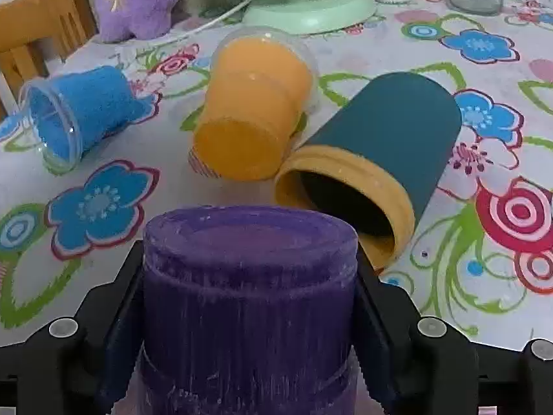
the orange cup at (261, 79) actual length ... 100 mm
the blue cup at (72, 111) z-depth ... 268 mm
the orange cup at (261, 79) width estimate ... 60 mm
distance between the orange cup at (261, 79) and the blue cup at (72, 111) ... 140 mm
